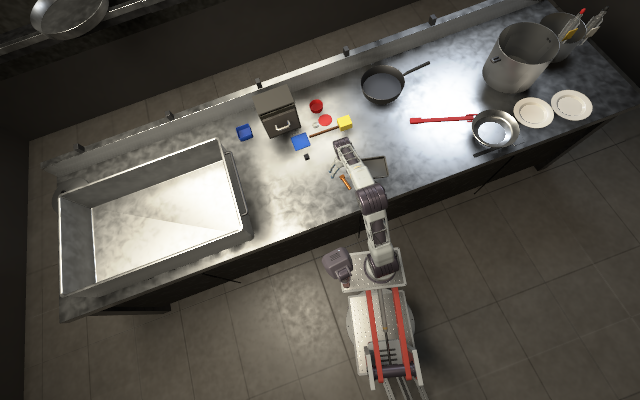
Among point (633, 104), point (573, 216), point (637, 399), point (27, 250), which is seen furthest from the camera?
point (27, 250)

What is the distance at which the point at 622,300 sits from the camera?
2.161m

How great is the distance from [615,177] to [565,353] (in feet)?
4.987

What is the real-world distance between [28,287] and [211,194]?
2313 mm

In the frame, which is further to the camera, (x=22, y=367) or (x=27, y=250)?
(x=27, y=250)

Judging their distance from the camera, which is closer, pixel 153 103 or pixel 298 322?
pixel 298 322

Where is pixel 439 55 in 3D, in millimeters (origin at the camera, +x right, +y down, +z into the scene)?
(812, -981, 2009)

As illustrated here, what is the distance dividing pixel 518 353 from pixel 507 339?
0.106 metres

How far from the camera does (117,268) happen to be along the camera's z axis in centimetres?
171.3

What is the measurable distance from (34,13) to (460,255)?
3.409 meters

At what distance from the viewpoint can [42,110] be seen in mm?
3017

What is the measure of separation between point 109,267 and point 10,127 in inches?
104.28

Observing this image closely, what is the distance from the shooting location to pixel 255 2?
109.93 inches

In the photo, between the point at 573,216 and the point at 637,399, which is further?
the point at 573,216

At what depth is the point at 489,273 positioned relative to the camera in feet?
7.607

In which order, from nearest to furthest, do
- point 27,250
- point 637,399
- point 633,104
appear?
point 633,104
point 637,399
point 27,250

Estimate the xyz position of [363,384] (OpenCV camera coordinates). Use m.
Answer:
(0.316, 1.340, 2.149)

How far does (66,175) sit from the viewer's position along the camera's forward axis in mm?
1989

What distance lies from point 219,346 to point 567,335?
2.587 metres

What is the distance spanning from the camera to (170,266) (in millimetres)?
1621

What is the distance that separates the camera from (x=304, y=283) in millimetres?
2440

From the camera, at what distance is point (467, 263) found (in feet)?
7.747

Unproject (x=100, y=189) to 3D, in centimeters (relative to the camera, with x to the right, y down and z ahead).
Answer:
(-129.3, -6.2, 174.2)
